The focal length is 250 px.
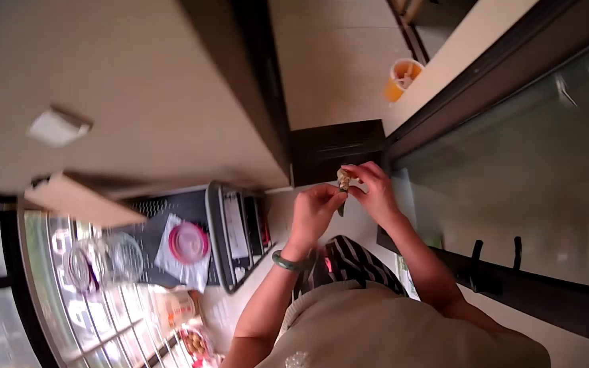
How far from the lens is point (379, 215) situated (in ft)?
1.42

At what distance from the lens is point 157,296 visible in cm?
109.6

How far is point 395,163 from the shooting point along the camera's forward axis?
4.755ft

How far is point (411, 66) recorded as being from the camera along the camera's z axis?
4.079 ft

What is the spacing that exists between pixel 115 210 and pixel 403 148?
4.316ft

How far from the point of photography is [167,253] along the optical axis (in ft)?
2.31

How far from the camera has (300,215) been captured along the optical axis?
1.289ft

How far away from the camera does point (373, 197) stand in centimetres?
43.6

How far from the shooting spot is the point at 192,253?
0.69 m

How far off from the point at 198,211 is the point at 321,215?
0.46 m

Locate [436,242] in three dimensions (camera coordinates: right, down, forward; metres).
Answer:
(0.806, 0.339, 1.207)

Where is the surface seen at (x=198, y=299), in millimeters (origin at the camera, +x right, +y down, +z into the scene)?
(-647, 760, 1414)

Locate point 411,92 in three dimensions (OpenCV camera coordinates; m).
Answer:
(0.562, -0.442, 1.032)

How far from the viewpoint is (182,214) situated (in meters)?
0.71
